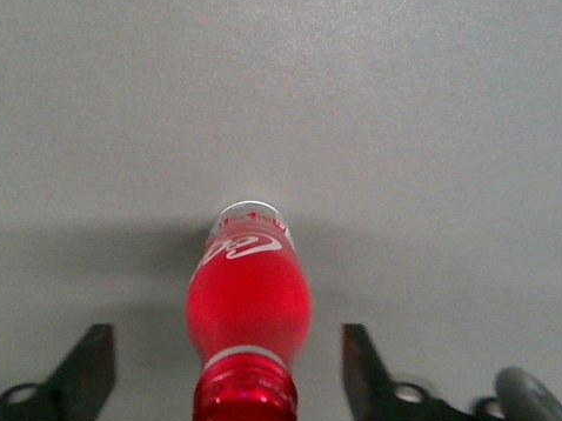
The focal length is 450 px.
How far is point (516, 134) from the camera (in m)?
0.281
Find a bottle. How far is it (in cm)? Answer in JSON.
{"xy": [249, 298], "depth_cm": 15.0}
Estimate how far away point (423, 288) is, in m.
0.293
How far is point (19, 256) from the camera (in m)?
0.285
